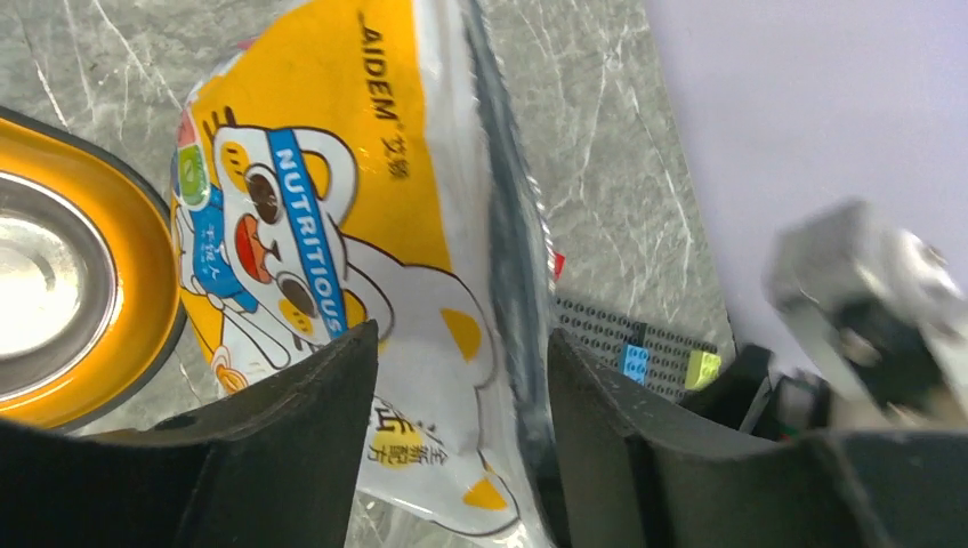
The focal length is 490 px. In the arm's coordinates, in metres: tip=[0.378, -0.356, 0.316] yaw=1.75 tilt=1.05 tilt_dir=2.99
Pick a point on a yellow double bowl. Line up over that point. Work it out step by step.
Yellow double bowl: pixel (91, 316)
Spot straight below the gripper: (296, 317)
Error right in the picture ≈ -0.133 m
Error up in the picture ≈ 0.000 m
Picture right, in the arm's axes = (cos(yaw), sin(yaw)) = (cos(1.75), sin(1.75)) = (-0.178, 0.984)
Picture up, in the arm's axes = (-sin(yaw), cos(yaw)) = (-0.984, -0.178)
Move = error right · picture right + error up · picture up = -0.133 · (-0.178, 0.984) + 0.000 · (-0.984, -0.178) = (0.024, -0.131) m
Goal = tip + move = (0.378, -0.356) + (0.024, -0.131) = (0.402, -0.487) m
Length of the move = √(0.024² + (-0.131)²) = 0.133 m
Lined up to begin with (within 0.02 m)? 0.133 ≥ 0.02, so no
